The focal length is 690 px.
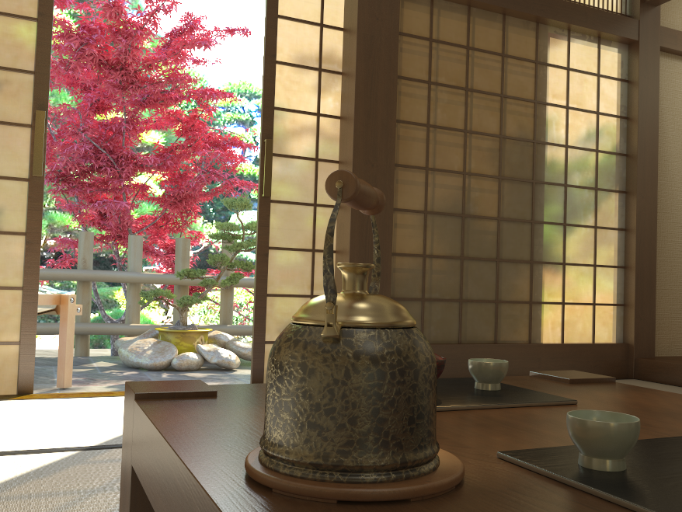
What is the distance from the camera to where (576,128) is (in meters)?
4.39

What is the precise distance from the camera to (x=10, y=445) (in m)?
2.16

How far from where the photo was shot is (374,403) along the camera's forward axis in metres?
0.61

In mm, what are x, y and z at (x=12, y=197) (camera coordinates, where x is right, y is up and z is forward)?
(-1502, 266, 3193)

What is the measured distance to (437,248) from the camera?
3957mm

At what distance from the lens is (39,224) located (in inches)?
127

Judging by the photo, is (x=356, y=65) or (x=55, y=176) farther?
(x=55, y=176)

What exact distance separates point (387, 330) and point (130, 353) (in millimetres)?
4671

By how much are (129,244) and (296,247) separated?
2680 millimetres

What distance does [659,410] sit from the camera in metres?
1.12

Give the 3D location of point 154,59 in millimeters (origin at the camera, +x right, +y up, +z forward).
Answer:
(-1535, 1623, 5745)

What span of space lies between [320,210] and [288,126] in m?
0.49

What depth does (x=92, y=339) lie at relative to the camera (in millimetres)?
9147

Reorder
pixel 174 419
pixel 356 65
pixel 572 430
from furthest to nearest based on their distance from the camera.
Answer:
pixel 356 65 → pixel 174 419 → pixel 572 430

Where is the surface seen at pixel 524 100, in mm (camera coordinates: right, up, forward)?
(1134, 959, 4227)

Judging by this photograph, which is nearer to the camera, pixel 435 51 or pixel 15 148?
pixel 15 148

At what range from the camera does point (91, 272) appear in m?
5.65

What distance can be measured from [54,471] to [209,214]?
26.5 ft

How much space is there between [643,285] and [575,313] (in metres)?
0.53

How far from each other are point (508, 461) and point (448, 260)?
3.27 meters

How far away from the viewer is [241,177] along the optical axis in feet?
32.6

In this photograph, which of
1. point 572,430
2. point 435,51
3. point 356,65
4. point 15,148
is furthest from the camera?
point 435,51

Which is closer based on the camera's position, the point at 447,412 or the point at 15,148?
the point at 447,412
